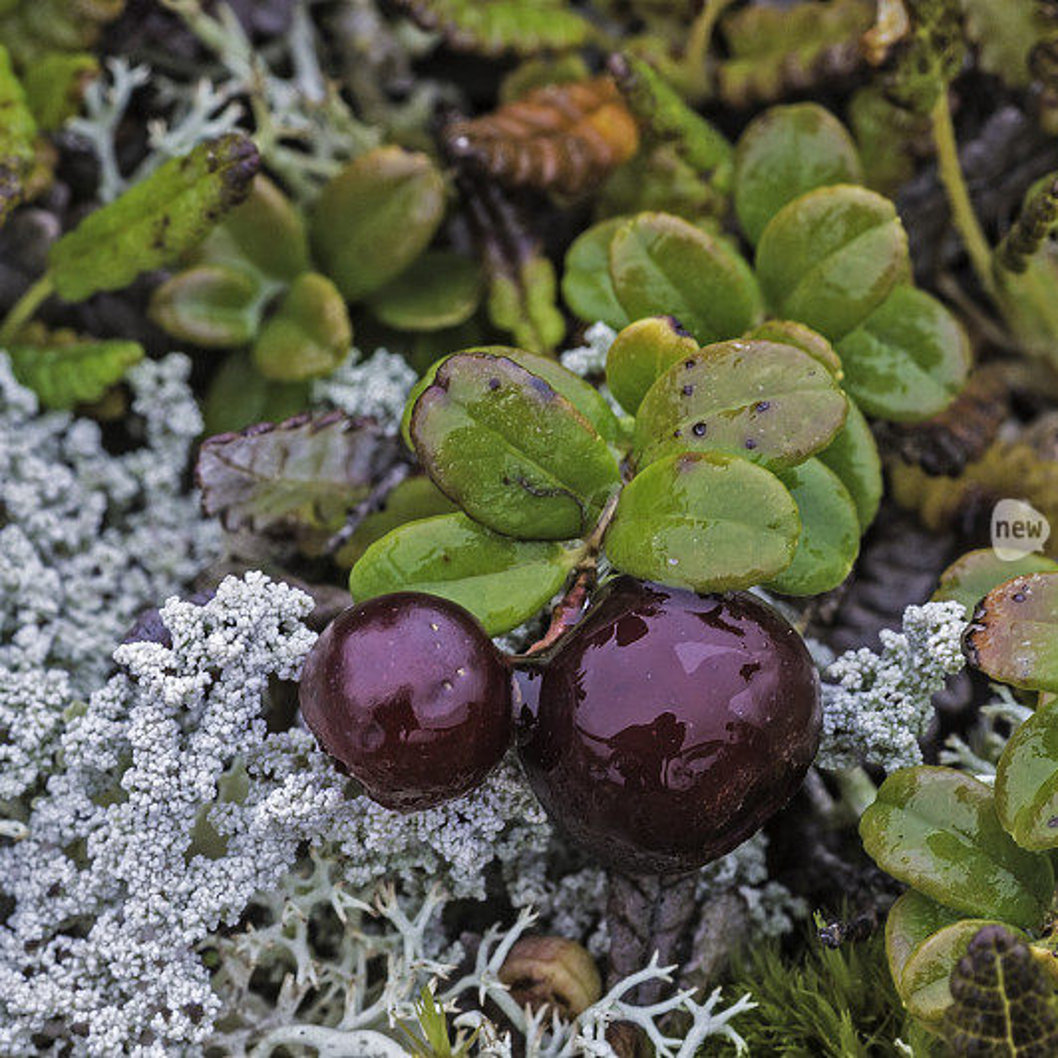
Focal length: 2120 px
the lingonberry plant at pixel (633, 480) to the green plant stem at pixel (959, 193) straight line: 3 cm
